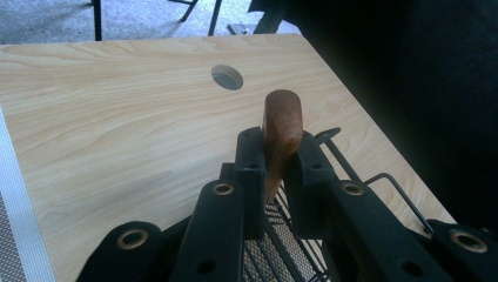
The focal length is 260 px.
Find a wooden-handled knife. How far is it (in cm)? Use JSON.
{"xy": [282, 119], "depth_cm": 8.4}
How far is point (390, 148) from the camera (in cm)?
45.3
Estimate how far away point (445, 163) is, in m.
1.052
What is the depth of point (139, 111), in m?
0.281
